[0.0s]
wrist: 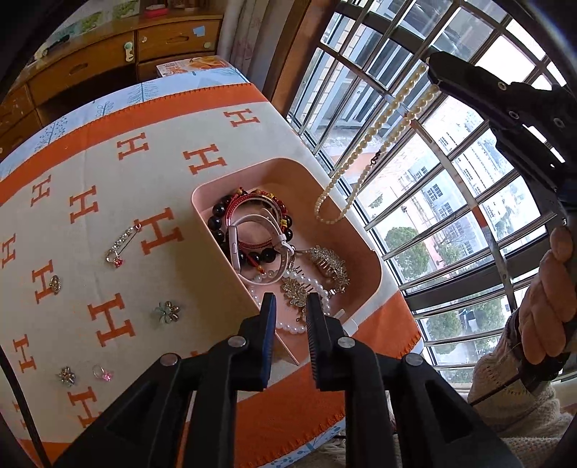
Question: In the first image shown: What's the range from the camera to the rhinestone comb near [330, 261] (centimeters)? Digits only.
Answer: 23.2

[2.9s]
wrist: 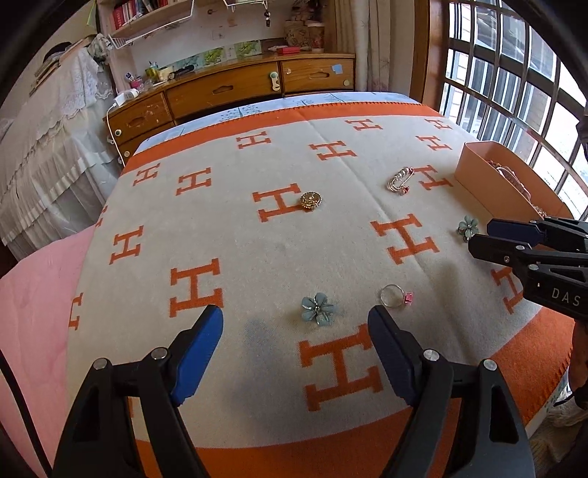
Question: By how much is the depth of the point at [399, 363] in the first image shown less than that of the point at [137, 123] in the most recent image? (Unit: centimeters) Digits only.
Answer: 65.4

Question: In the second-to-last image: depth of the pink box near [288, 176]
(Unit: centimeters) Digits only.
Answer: 25.3

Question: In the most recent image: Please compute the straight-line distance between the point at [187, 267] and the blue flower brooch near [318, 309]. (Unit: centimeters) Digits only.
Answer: 11.0

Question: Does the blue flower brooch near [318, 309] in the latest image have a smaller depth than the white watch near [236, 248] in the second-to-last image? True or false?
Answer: True

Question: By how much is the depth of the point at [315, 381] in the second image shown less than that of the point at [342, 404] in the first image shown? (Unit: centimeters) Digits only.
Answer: 7.3

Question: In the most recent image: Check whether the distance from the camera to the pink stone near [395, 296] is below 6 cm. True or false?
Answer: False

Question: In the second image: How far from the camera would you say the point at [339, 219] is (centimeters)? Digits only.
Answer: 18.8

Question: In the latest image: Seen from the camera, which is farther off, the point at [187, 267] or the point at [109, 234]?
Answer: point at [109, 234]

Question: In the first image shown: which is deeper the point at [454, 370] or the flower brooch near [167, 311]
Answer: point at [454, 370]

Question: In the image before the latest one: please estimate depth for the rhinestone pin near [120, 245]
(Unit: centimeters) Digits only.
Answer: 18.6

